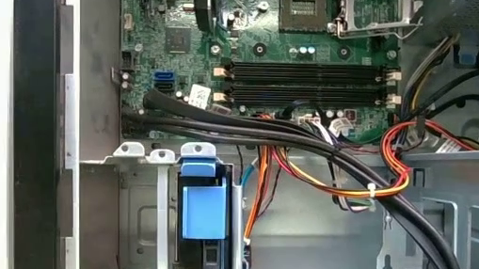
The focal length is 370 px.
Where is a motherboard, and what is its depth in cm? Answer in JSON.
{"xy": [229, 22], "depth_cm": 32.5}
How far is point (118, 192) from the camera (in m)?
0.332
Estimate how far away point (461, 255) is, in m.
0.243
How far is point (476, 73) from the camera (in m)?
0.307
